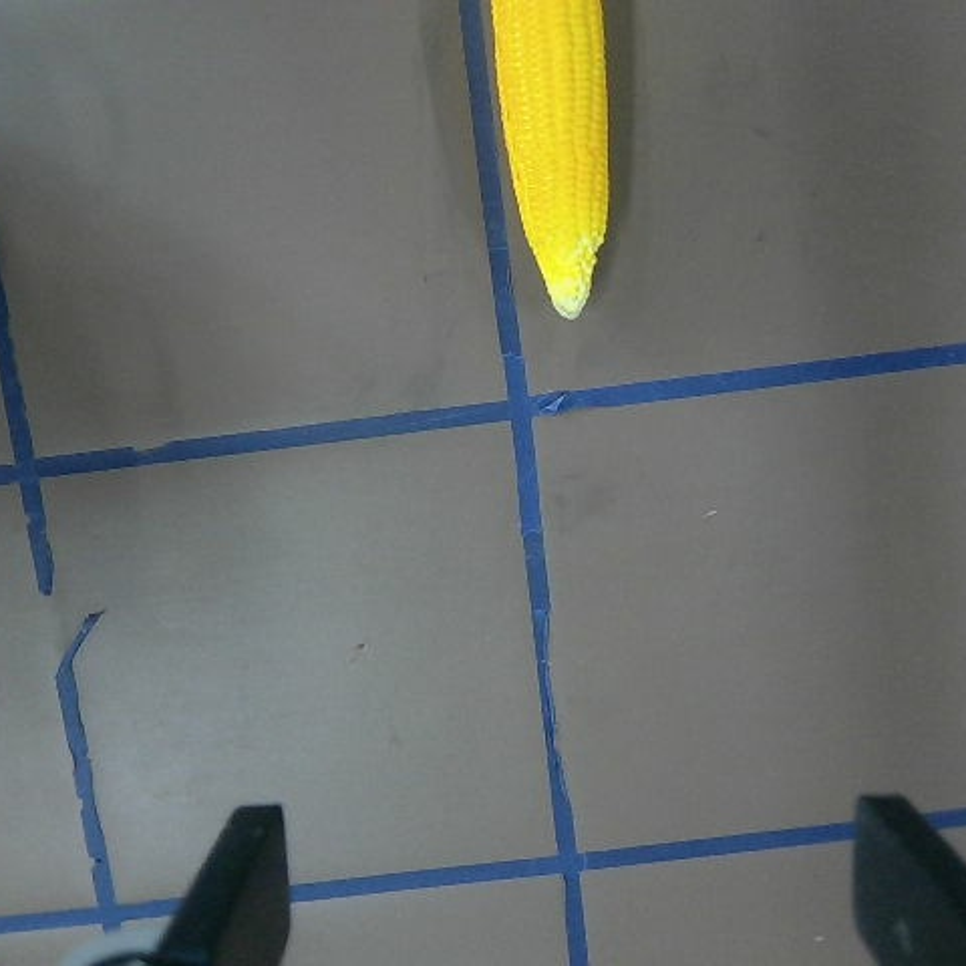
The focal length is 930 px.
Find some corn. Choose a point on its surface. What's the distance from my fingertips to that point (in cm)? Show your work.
Where the fingertips would meet: at (564, 822), depth ≈ 16.0 cm
Corn: at (552, 71), depth ≈ 39.3 cm
Forward = object depth - fingertip depth = 39.3 - 16.0 = 23.3 cm
Right of the fingertips ≈ 1.2 cm
Down from the fingertips ≈ -23.2 cm
Straight-line distance = sqrt(forward^2 + right^2 + down^2) = sqrt(23.3^2 + 1.2^2 + (-23.2)^2) = 32.9 cm
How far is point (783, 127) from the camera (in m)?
0.438
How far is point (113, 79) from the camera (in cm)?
43.5
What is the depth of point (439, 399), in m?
0.456
